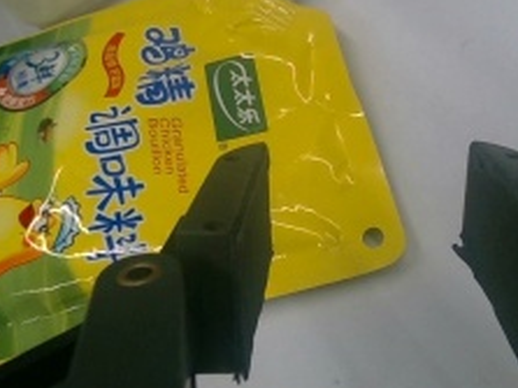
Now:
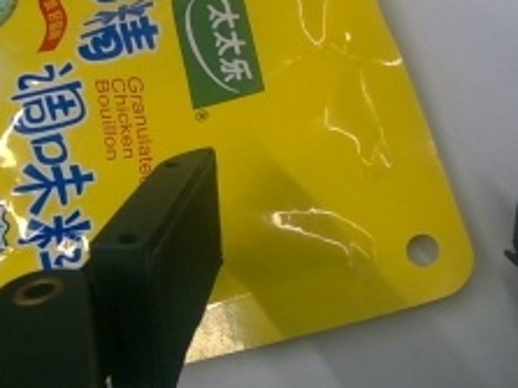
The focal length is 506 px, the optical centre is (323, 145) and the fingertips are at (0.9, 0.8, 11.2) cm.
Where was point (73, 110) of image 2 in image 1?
[130, 138]
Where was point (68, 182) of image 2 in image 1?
[125, 188]
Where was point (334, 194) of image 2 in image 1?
[314, 200]
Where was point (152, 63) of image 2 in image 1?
[189, 109]
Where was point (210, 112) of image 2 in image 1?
[229, 144]
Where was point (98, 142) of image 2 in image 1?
[148, 162]
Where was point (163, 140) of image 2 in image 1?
[195, 162]
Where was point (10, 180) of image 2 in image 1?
[82, 186]
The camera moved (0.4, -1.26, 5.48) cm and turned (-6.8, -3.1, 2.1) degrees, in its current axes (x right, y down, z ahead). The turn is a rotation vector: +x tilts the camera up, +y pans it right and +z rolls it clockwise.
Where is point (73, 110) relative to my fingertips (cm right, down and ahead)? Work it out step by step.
In image 1: (130, 138)
Lens distortion: small
Without the rotation = (130, 138) rotated by (6.8, 3.1, -2.1) degrees = (158, 85)
Parallax in x = 158 − 73 = 85 px
Pixels from centre = 158 − 323 = -165 px
Depth = (focal length × move right − pixels from centre × move ahead) ÷ parallax = (506 × 0.4 − (-165) × 5.48) ÷ 85 = (202.4 − (-904.2)) ÷ 85 = 1106.6 ÷ 85 = 13.0 cm
Right of the camera = (x − centre x) × depth ÷ focal length = (73 − 323) × 13.0 ÷ 506 = -6.4 cm
Down from the camera = (y − centre y) × depth ÷ focal length = (110 − 145) × 13.0 ÷ 506 = -0.9 cm
From the fingertips = (right, down, depth) − fingertips = (-6.4, -0.9, 13.0) − (0.9, 0.8, 11.2) = (-7.3, -1.7, 1.8) cm
Between the fingers? no
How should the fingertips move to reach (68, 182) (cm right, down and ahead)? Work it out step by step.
In image 1: (125, 188)
Lens distortion: small
Without the rotation = (125, 188) rotated by (6.8, 3.1, -2.1) degrees = (157, 134)
Parallax in x = 157 − 68 = 89 px
Pixels from centre = 157 − 323 = -166 px
Depth = (focal length × move right − pixels from centre × move ahead) ÷ parallax = (506 × 0.4 − (-166) × 5.48) ÷ 89 = (202.4 − (-909.68)) ÷ 89 = 1112.08 ÷ 89 = 12.5 cm
Right of the camera = (x − centre x) × depth ÷ focal length = (68 − 323) × 12.5 ÷ 506 = -6.3 cm
Down from the camera = (y − centre y) × depth ÷ focal length = (182 − 145) × 12.5 ÷ 506 = 0.9 cm
From the fingertips = (right, down, depth) − fingertips = (-6.3, 0.9, 12.5) − (0.9, 0.8, 11.2) = (-7.2, 0.1, 1.3) cm
Between the fingers? no
